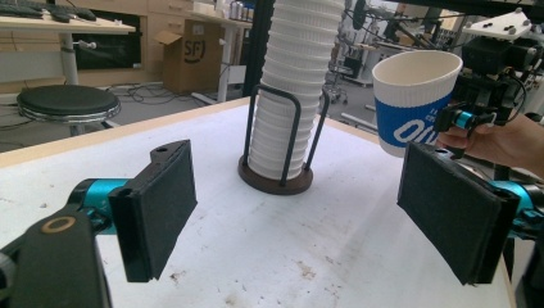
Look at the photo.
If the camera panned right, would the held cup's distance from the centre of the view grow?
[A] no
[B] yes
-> A
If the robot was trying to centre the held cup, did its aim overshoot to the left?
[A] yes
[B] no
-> A
